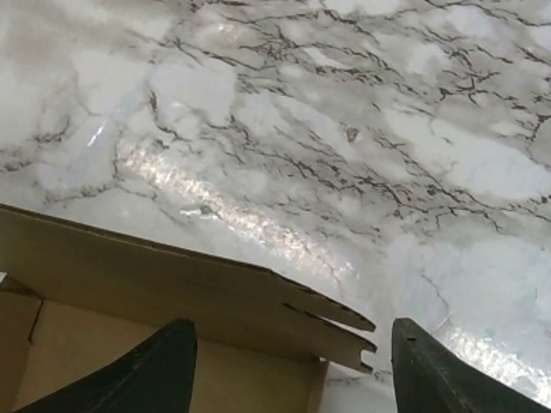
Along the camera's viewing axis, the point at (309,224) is 23.1 cm out.
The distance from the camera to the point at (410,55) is 24.4 cm.
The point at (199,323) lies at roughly 18.8 cm from the camera.
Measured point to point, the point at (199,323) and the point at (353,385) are 6.7 cm apart.
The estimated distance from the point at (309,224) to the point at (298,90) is 6.1 cm.
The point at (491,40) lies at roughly 23.9 cm from the camera.
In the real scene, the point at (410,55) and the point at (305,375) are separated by 14.3 cm, point to point.
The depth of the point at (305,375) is 21.3 cm.
